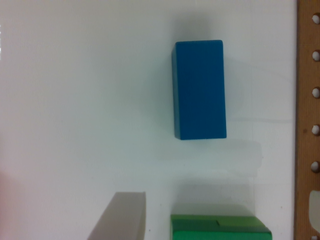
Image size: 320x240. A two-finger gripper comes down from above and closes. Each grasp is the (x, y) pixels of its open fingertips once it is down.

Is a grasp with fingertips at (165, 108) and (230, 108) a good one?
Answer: Yes

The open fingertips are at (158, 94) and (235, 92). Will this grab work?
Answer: Yes

